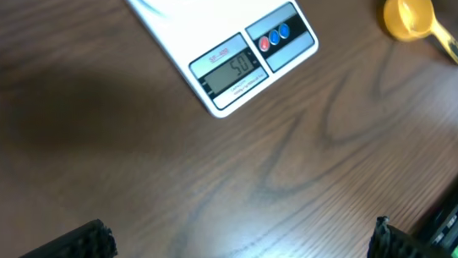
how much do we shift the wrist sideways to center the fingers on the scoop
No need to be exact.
0.21 m right
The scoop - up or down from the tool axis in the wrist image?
up
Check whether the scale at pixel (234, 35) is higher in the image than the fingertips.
yes
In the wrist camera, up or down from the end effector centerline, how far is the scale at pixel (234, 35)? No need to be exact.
0.05 m up
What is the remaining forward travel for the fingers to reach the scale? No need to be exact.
about 0.23 m
